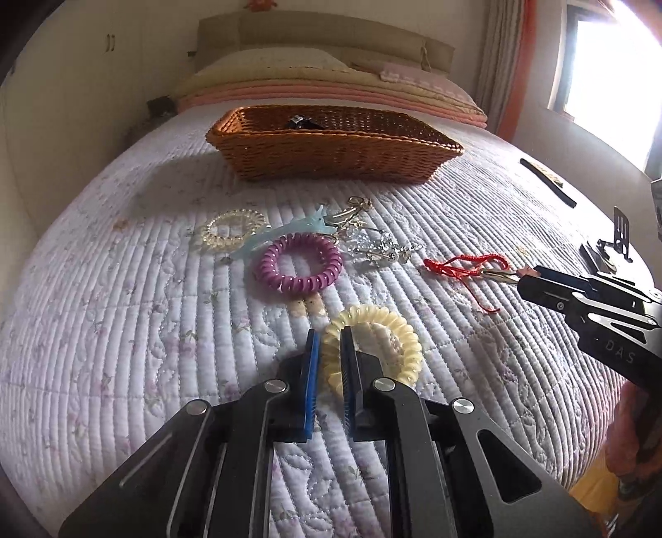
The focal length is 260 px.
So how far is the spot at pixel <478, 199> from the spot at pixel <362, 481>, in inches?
About 13.4in.
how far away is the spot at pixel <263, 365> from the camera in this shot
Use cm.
About 11.9cm.
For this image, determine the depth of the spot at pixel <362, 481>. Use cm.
About 8.4cm.
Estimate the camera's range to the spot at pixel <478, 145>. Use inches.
About 25.6in.
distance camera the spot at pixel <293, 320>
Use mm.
About 141mm.
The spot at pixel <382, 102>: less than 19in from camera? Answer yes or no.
No.
